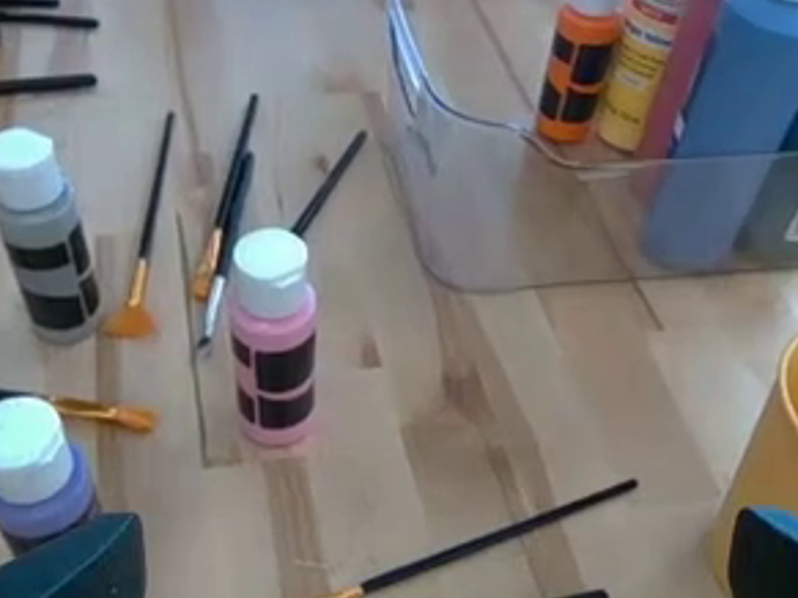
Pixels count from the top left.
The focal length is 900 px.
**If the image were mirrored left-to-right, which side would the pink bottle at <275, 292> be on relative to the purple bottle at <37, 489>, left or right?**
left

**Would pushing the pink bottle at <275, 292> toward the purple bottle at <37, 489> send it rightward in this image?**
no

